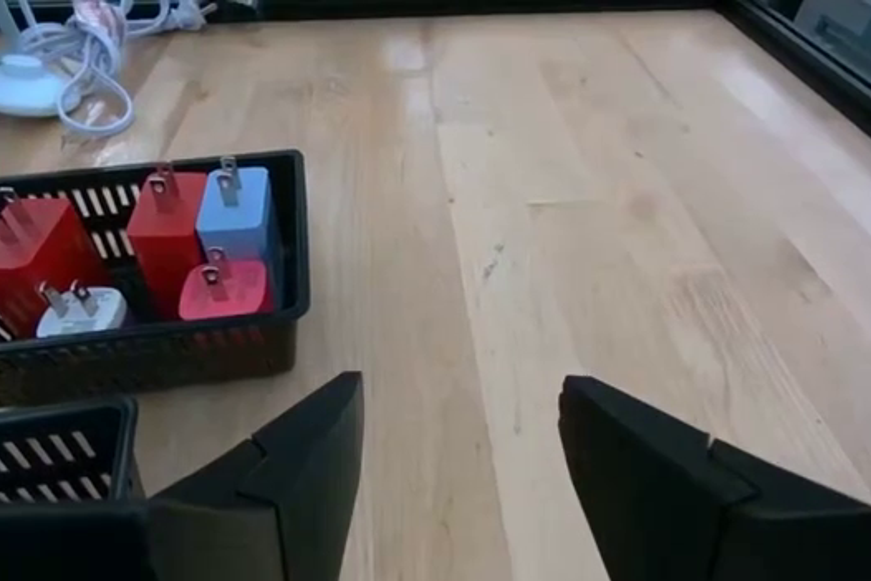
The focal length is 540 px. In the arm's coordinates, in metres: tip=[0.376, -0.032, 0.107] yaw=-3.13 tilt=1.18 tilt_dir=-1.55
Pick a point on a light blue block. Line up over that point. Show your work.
Light blue block: at (232, 207)
Spot straight below the gripper: (447, 576)
Error right in the picture ≈ -0.087 m
Error up in the picture ≈ 0.125 m
Picture right, in the arm's axes = (cos(yaw), sin(yaw)) = (cos(-3.13), sin(-3.13)) = (-1.000, -0.012)
Picture up, in the arm's axes = (-sin(yaw), cos(yaw)) = (0.012, -1.000)
Move = error right · picture right + error up · picture up = -0.087 · (-1.000, -0.012) + 0.125 · (0.012, -1.000) = (0.088, -0.124) m
Target = tip + move = (0.376, -0.032) + (0.088, -0.124) = (0.464, -0.156) m
Distance to move = √(0.088² + (-0.124)²) = 0.152 m
Lined up to begin with (within 0.02 m)? 0.152 ≥ 0.02, so no
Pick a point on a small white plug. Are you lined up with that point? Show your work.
Small white plug: at (83, 307)
Spot straight below the gripper: (447, 576)
Error right in the picture ≈ -0.143 m
Error up in the picture ≈ 0.087 m
Picture right, in the arm's axes = (cos(yaw), sin(yaw)) = (cos(-3.13), sin(-3.13)) = (-1.000, -0.012)
Picture up, in the arm's axes = (-sin(yaw), cos(yaw)) = (0.012, -1.000)
Move = error right · picture right + error up · picture up = -0.143 · (-1.000, -0.012) + 0.087 · (0.012, -1.000) = (0.144, -0.085) m
Target = tip + move = (0.376, -0.032) + (0.144, -0.085) = (0.520, -0.117) m
Distance to move = √(0.144² + (-0.085)²) = 0.167 m
Lined up (within 0.02 m)? 0.167 ≥ 0.02, so no
